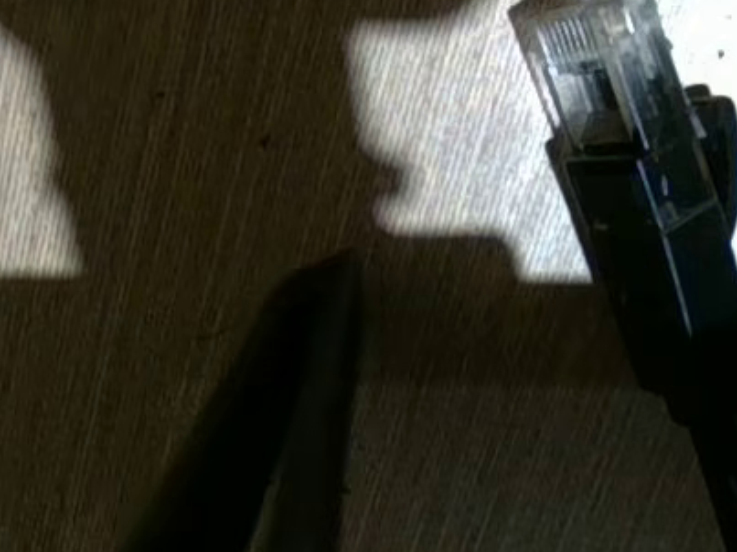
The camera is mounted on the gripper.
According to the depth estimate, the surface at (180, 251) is 12.2cm from the camera.
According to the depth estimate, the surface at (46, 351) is 12.6cm from the camera.
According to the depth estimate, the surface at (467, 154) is 11.7cm from the camera.
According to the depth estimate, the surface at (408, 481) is 12.5cm from the camera.
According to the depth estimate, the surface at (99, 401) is 12.8cm from the camera.
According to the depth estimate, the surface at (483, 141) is 11.6cm from the camera.
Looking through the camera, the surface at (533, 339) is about 12.1cm away.
